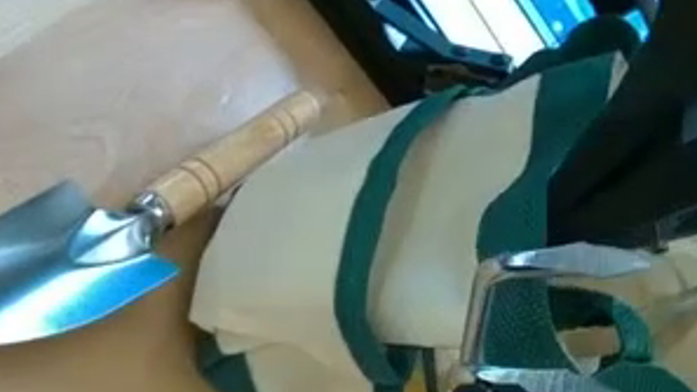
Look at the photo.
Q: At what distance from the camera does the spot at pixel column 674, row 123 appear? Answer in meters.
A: 0.163 m
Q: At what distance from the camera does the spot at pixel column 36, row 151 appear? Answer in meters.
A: 0.244 m
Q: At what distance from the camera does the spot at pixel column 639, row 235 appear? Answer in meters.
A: 0.164 m
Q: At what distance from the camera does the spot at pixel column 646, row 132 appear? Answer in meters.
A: 0.163 m
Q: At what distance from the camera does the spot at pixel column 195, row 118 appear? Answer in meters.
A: 0.303 m
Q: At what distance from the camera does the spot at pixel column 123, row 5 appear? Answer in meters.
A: 0.300 m
